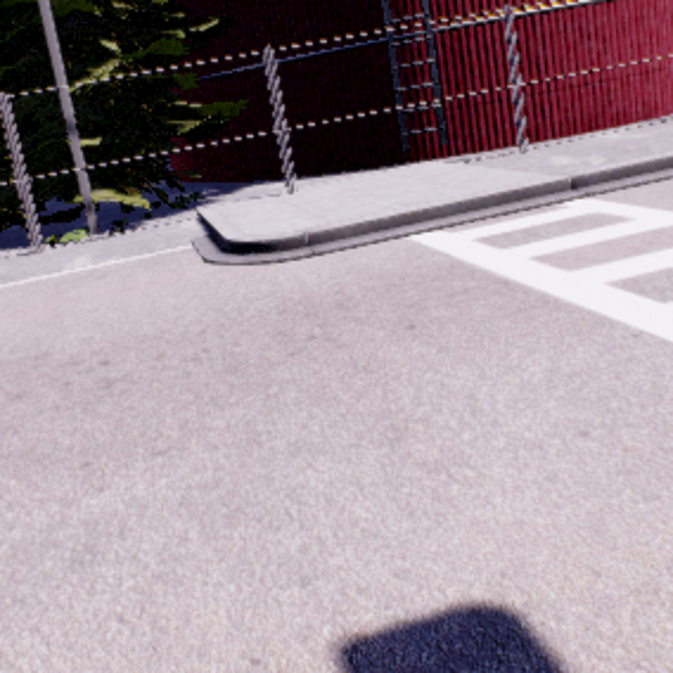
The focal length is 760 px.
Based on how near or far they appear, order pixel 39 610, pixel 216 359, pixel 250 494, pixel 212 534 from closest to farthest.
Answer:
pixel 39 610
pixel 212 534
pixel 250 494
pixel 216 359

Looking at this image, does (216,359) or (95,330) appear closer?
(216,359)

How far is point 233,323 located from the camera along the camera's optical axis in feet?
27.0

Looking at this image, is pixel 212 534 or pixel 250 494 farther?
pixel 250 494

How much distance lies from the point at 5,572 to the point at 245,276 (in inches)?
250

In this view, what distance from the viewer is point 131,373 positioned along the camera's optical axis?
7.18 meters

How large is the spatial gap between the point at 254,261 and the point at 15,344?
3525 millimetres

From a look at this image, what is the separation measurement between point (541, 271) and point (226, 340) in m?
3.44

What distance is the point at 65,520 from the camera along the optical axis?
4.77 m

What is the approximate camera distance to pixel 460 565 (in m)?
3.91

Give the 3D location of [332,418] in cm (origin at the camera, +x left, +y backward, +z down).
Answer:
(5, -565, 57)

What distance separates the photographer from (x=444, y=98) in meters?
17.5

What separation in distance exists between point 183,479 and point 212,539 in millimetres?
778

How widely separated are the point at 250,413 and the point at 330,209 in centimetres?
734

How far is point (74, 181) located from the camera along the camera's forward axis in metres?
15.7

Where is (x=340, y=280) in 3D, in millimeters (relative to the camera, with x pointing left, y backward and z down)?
(-9, -9261, -706)

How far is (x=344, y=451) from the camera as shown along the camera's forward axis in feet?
16.9

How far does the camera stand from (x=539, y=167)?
48.7ft

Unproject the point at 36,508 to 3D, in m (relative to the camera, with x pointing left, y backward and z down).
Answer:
(1.98, -4.96, 1.11)

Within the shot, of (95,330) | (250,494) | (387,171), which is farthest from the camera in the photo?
(387,171)

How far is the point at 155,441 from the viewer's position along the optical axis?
5.67 m

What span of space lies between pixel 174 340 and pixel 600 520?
16.4 ft
